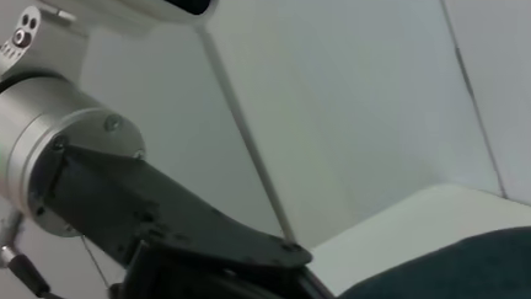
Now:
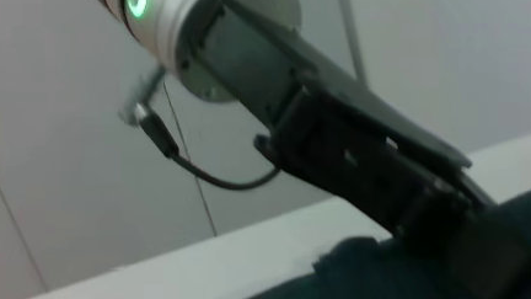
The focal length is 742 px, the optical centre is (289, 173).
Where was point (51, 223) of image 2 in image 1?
out of view
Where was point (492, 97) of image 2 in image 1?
[372, 166]
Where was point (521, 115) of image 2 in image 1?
[400, 178]
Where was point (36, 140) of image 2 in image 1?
out of view
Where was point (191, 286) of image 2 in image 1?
out of view
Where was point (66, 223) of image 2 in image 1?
out of view
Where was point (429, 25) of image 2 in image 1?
[305, 107]
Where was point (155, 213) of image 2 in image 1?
out of view
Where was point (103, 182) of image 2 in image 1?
out of view
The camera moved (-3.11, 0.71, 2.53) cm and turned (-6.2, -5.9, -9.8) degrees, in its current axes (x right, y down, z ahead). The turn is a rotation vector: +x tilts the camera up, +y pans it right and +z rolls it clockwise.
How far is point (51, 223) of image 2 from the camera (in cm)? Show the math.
Same point in image 1: out of view, so can't triangulate
Depth ≈ 150.8 cm
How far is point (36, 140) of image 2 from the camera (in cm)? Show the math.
Same point in image 1: out of view, so can't triangulate
Depth ≈ 144.9 cm
